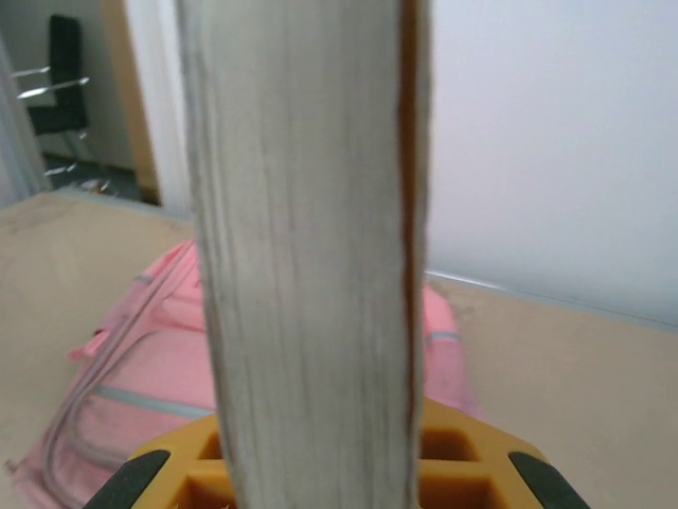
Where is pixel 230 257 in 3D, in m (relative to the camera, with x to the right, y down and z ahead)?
(-0.012, 0.001, 0.048)

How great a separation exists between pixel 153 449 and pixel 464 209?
638 mm

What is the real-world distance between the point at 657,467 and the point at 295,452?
486 millimetres

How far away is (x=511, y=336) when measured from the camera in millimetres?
527

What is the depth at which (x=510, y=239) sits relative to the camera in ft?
2.140

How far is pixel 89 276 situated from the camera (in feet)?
1.948

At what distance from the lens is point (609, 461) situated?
0.388 meters

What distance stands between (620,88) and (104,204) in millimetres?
841

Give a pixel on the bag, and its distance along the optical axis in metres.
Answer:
(117, 371), 0.369 metres

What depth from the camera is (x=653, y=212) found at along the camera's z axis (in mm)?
562

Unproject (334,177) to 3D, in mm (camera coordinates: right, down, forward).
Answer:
(0, -8, 45)

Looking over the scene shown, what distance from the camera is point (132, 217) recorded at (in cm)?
74.4

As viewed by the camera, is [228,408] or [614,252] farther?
[614,252]

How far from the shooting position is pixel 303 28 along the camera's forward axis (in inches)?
1.66

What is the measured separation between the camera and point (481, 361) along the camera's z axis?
490mm

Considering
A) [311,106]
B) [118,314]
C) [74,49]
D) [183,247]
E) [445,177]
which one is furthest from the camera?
[74,49]

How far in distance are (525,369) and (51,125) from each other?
2.844 metres

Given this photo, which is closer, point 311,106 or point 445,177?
point 311,106
